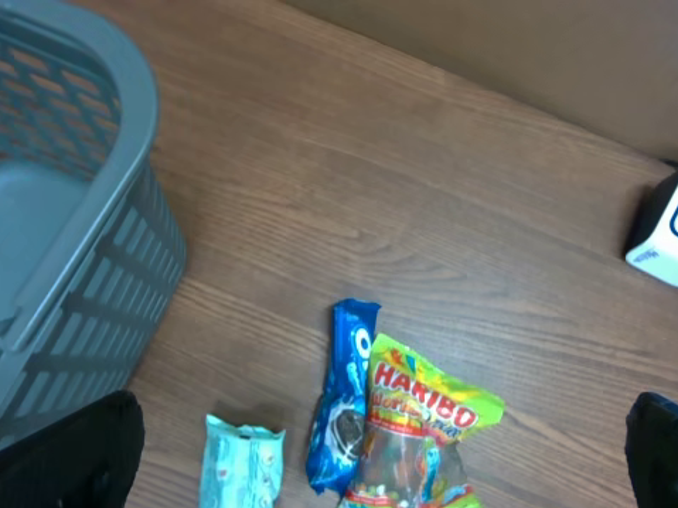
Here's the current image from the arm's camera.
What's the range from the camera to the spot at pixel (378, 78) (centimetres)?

59.0 centimetres

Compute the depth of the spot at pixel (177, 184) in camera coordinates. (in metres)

0.539 metres

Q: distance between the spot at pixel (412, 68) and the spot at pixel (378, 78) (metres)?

0.049 metres

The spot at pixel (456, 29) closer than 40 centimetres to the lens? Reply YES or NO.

NO

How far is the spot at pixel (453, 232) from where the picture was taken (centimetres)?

53.5 centimetres

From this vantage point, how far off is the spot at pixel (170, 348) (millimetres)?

488 millimetres

